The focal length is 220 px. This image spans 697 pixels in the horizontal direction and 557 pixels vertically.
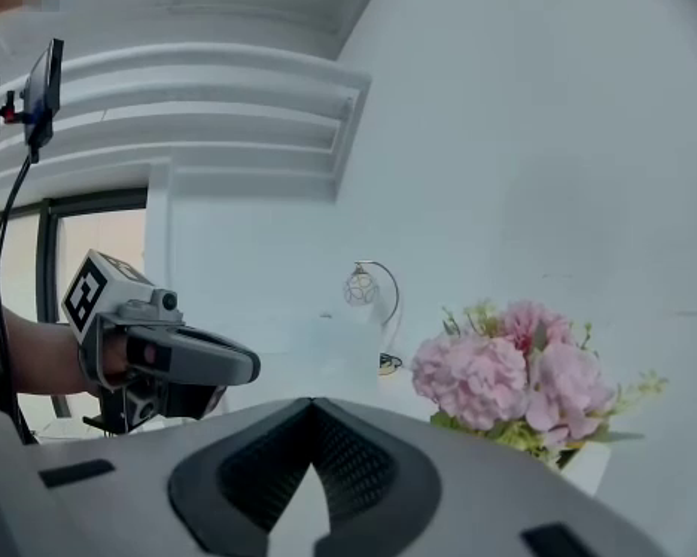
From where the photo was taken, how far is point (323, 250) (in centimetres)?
128.1

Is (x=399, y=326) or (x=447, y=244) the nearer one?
(x=447, y=244)

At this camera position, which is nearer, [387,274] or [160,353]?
[160,353]

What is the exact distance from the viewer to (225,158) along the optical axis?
1.07 meters

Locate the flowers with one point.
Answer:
(514,370)

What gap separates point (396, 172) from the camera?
0.82m

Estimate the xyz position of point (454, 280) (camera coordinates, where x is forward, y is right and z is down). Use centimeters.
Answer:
(62.8, 30.4, 0.5)

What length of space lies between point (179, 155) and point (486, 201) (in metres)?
1.42

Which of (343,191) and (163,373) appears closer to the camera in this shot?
(163,373)

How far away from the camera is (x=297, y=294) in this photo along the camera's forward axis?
119.5 centimetres

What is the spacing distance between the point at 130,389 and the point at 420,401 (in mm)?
628

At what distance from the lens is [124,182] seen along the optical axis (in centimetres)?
89.4

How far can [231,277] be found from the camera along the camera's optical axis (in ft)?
3.45

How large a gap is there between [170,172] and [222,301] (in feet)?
2.49

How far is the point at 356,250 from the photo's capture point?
3.711 ft

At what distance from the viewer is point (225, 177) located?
1.07 metres

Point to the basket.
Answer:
(586,466)

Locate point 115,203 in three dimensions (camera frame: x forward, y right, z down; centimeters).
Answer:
(92.4, -143.1, -50.9)

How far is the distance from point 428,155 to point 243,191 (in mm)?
937
